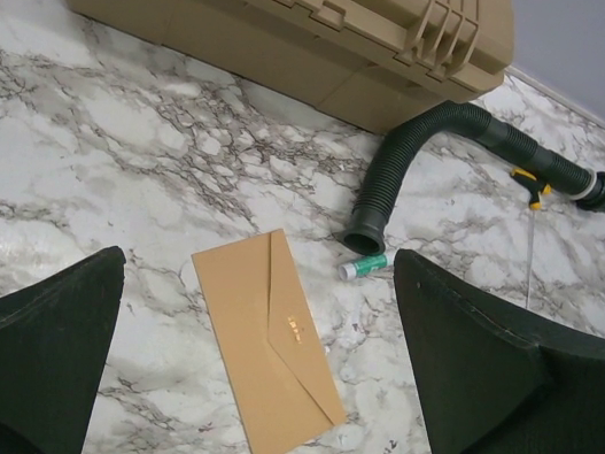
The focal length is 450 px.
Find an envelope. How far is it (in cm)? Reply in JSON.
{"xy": [287, 398], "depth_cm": 47.0}
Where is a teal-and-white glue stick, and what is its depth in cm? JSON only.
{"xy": [363, 266], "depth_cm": 53.2}
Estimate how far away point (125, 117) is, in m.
0.48
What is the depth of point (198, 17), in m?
0.45
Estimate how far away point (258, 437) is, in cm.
44.7
